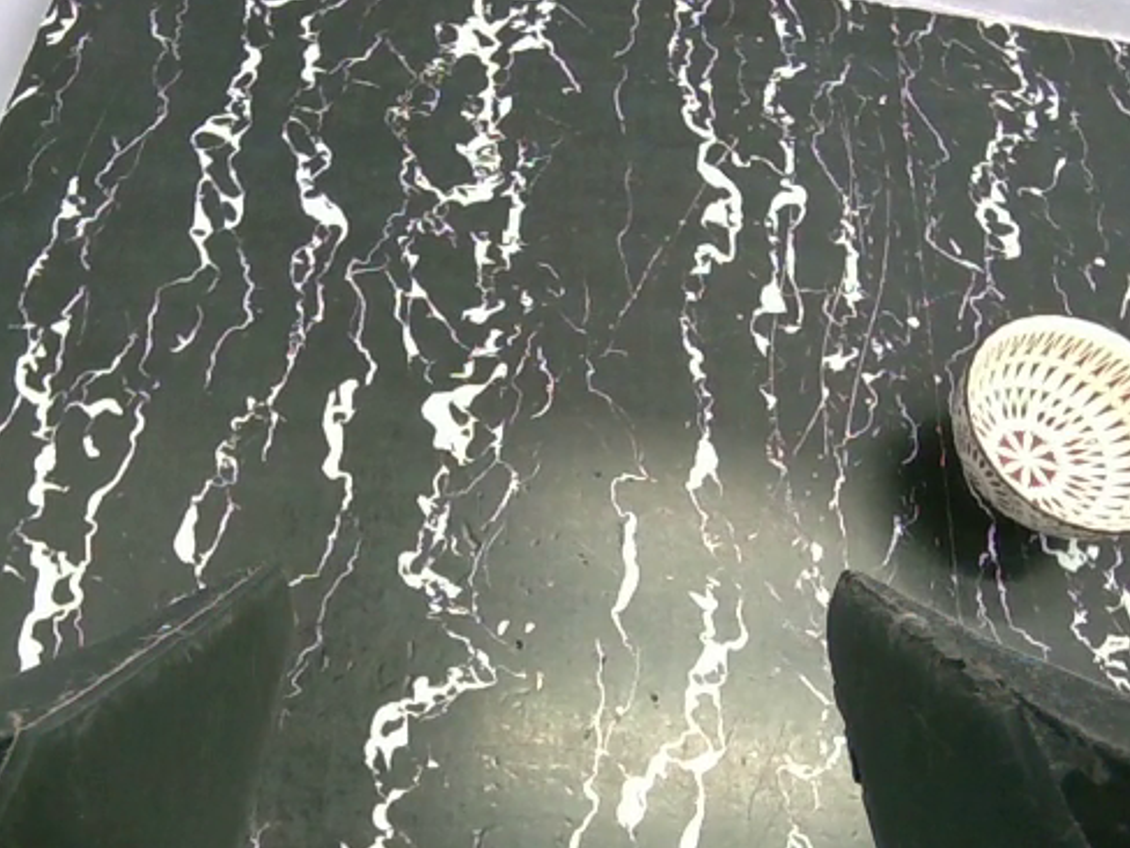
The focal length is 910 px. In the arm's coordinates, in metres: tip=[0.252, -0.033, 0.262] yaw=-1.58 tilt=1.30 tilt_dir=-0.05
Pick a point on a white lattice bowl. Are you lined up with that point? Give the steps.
White lattice bowl: pixel (1075, 434)
Going straight down, the gripper lands at: (482, 769)
Error right in the picture: about 0.290 m
Error up in the picture: about 0.165 m
Picture right, in the arm's axes = (cos(yaw), sin(yaw)) = (cos(-1.58), sin(-1.58)) = (-0.009, -1.000)
Picture up, in the arm's axes = (-sin(yaw), cos(yaw)) = (1.000, -0.009)
Move = error right * picture right + error up * picture up = 0.290 * (-0.009, -1.000) + 0.165 * (1.000, -0.009) = (0.162, -0.291) m
New position = tip + move = (0.252, -0.033) + (0.162, -0.291) = (0.414, -0.324) m
Length of the move = sqrt(0.162^2 + (-0.291)^2) = 0.333 m
Lined up (within 0.02 m)? 0.333 >= 0.02, so no
